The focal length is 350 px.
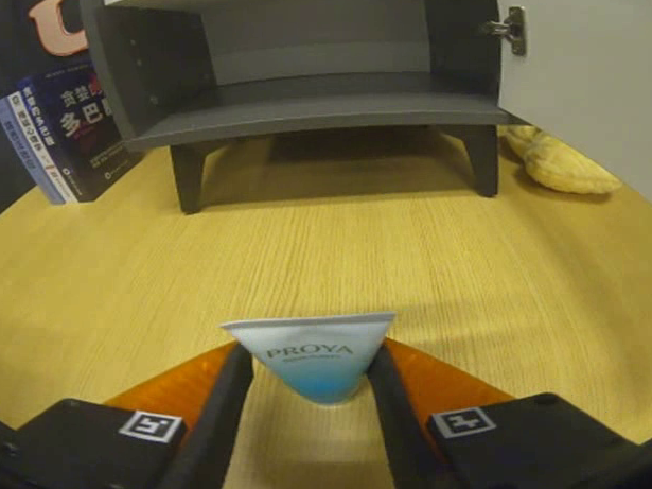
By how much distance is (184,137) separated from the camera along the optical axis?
0.777ft

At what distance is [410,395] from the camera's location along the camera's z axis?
9.7 cm

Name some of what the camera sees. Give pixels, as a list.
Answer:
- grey cabinet [301,37]
- small white-and-blue tube [314,357]
- wooden table [301,261]

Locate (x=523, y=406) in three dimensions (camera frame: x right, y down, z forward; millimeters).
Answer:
(54, 51, 74)

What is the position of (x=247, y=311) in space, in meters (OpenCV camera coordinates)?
(-0.050, 0.049, 0.214)

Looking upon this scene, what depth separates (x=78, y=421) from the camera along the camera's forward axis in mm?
61

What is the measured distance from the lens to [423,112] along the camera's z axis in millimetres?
227

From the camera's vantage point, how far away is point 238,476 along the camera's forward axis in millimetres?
126

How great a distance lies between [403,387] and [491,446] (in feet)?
0.144

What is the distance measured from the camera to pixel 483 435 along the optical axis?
0.213 ft

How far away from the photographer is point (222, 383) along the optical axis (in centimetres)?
10.4

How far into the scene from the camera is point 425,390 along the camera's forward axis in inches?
3.91
